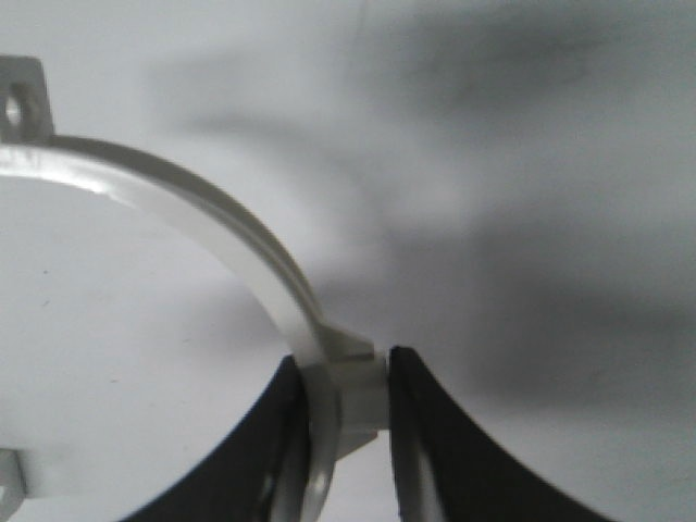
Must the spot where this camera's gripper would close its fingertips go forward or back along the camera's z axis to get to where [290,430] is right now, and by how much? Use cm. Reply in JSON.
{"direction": "back", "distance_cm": 3.2}

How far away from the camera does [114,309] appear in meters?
0.182

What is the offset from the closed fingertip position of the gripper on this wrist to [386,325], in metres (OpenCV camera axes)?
(0.011, -0.007, 0.059)

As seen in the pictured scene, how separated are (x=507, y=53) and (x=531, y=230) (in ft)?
0.171

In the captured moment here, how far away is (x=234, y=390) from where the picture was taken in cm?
18.6

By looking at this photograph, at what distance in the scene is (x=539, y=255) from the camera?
166 millimetres

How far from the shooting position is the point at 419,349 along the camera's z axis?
0.578 feet

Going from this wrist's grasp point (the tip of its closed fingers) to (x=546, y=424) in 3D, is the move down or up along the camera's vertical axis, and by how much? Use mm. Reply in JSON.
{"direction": "down", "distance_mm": 26}

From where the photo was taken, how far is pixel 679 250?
0.162 m

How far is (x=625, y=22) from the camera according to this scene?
149 mm

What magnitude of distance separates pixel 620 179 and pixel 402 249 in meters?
0.067

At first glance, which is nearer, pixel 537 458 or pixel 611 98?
pixel 611 98

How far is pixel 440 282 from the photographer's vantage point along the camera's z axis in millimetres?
170

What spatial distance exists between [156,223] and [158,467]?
0.295 feet

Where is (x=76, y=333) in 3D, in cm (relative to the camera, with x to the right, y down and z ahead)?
(-9.2, 2.9, 18.6)

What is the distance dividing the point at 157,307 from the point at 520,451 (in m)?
0.132

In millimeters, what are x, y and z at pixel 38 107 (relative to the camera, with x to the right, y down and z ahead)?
(-56, -26, 99)

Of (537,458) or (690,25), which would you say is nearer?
(690,25)

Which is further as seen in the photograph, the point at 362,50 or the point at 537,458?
the point at 537,458

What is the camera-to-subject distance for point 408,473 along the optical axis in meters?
0.070

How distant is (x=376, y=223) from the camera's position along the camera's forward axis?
0.550ft

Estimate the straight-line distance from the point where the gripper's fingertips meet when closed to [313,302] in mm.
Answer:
23

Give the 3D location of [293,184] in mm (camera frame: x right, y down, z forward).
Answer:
(-16, -20, 167)

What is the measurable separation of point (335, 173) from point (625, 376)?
0.370 feet
